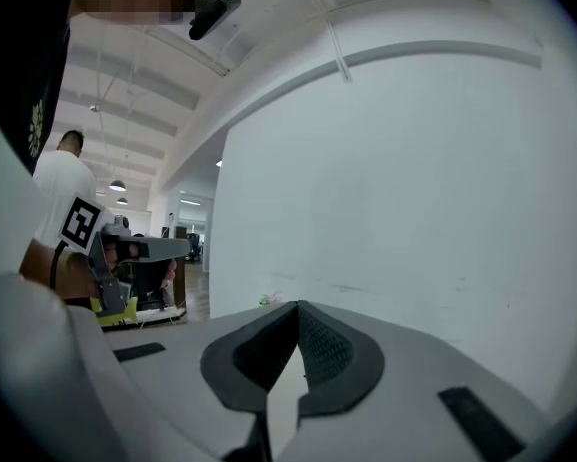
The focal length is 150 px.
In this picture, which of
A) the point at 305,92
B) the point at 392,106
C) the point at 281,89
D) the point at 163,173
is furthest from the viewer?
the point at 163,173

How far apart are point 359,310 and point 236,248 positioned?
727mm

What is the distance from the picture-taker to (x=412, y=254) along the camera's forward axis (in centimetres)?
36.8

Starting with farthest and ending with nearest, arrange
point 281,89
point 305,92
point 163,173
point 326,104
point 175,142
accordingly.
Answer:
point 163,173, point 175,142, point 281,89, point 305,92, point 326,104

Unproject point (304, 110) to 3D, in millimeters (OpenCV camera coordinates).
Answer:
(77, -641, 668)

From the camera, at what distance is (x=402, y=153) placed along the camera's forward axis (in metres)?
0.396

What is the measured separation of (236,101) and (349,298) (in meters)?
1.677

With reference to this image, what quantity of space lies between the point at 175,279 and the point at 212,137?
1997mm

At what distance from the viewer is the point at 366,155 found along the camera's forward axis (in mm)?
475

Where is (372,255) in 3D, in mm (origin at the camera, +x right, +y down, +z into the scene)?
(272, 81, 444)

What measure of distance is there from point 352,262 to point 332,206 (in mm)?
217

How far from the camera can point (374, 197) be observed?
0.452 meters

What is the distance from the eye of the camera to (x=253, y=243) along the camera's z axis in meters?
0.796

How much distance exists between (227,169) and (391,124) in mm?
1072

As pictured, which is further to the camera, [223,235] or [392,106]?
[223,235]

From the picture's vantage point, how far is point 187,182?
4.158 metres

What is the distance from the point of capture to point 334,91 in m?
0.565

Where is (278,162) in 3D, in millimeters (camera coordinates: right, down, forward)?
(-54, -355, 738)

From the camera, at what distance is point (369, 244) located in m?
0.453

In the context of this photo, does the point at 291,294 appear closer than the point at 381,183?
No

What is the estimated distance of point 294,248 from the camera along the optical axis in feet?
2.073

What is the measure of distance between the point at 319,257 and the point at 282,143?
2.017 feet

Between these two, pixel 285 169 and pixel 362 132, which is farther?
pixel 285 169
